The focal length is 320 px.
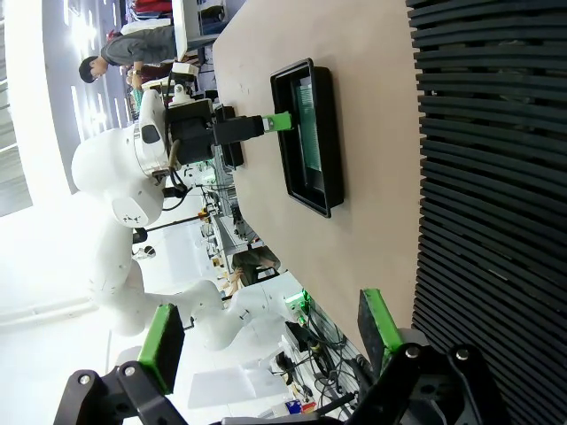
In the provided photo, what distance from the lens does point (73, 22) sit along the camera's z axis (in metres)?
3.85

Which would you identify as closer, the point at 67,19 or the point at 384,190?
the point at 384,190

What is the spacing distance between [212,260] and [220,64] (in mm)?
2044

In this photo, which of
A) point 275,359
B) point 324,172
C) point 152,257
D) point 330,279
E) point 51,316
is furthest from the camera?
point 51,316

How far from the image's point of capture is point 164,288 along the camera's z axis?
2.61 metres

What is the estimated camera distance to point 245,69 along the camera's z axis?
2.098 feet

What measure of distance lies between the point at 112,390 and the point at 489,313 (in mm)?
228

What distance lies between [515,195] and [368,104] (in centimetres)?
18.2

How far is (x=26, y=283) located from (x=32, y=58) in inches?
118.61

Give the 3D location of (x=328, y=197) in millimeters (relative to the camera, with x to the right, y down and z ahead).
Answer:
(52, -28, 378)

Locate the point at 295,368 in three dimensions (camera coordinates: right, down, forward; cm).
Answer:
(4.6, 63.4, 127.9)

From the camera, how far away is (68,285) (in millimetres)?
3647

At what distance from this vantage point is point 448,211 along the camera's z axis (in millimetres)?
210

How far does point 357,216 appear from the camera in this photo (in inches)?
14.92

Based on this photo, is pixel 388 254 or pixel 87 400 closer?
pixel 87 400

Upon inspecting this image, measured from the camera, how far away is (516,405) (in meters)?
0.17

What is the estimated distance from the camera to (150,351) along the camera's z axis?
4.02 inches

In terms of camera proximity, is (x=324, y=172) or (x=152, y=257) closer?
(x=324, y=172)

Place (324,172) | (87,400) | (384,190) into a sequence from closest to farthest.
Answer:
(87,400) < (384,190) < (324,172)

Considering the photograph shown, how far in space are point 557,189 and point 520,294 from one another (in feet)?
0.24

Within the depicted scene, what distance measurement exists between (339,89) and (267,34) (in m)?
0.24

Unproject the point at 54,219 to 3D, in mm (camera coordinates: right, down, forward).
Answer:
(-3024, -25, 3464)

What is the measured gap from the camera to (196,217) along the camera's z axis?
285.4 centimetres
